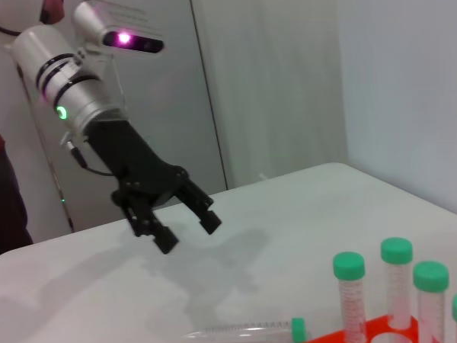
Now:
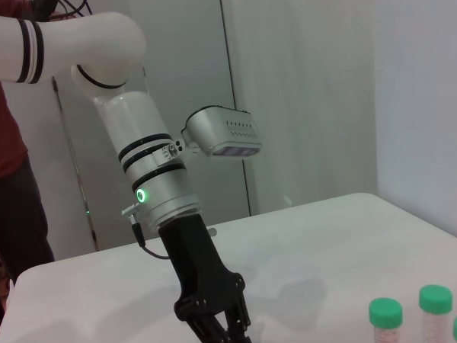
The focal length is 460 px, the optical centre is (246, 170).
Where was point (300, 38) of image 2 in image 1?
[267, 12]
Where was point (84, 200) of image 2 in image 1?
[58, 189]
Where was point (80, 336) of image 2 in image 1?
[56, 315]
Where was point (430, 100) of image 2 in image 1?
[394, 67]
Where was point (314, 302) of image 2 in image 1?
[287, 268]
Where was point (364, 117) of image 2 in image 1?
[333, 89]
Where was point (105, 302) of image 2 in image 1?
[81, 281]
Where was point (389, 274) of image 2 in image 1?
[359, 236]
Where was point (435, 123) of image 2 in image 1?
[399, 89]
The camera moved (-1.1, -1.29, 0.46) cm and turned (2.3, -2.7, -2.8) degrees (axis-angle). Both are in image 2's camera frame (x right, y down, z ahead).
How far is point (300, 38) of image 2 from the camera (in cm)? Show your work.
Same point in image 1: (267, 12)
Lens distortion: small
With the camera's turn undone = (267, 12) rotated by (-2.3, 2.7, 2.8) degrees = (296, 34)
Shift in x = 296 - 300 = -4 px, too small to triangulate
Estimated depth ~ 132.3 cm
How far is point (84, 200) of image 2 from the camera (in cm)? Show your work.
Same point in image 1: (58, 189)
Lens distortion: small
With the camera's turn undone = (58, 189) rotated by (-2.3, 2.7, 2.8) degrees = (81, 198)
Shift in x = 81 - 84 = -3 px, too small to triangulate
Estimated depth ~ 204.6 cm
